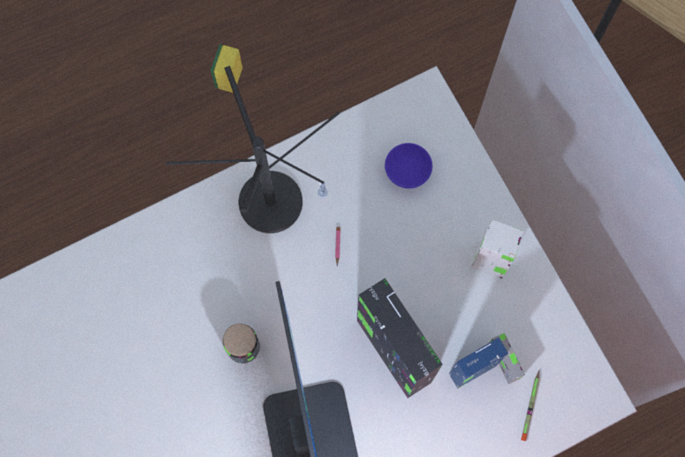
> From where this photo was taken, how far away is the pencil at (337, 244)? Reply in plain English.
It's roughly 2.41 metres from the lens.
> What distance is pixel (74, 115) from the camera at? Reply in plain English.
Looks like 3.49 metres.
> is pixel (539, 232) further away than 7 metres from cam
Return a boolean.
False
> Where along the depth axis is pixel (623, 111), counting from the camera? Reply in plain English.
Around 2.17 metres.
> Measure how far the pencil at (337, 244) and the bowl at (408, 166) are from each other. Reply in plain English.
0.23 metres or so.
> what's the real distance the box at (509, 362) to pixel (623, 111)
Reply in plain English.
My estimate is 0.54 metres.
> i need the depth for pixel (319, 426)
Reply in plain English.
Pixel (319, 426) sits about 2.31 metres away.
